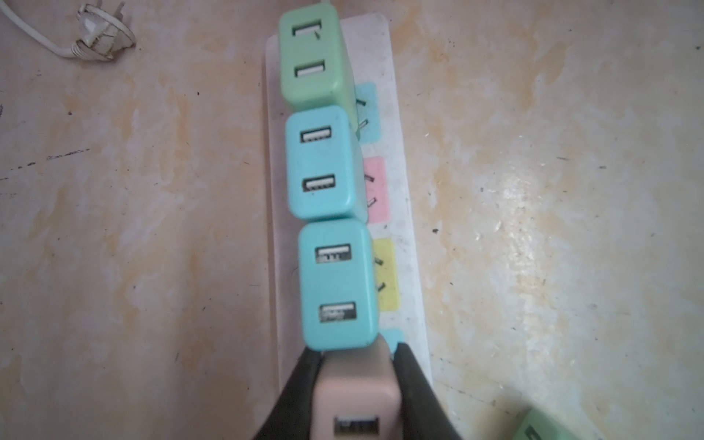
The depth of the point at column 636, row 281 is 136 mm.
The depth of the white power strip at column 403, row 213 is 131 mm.
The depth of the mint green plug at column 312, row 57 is 97 mm.
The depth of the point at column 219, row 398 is 160 mm.
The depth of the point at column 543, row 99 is 156 mm.
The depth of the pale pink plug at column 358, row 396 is 67 mm.
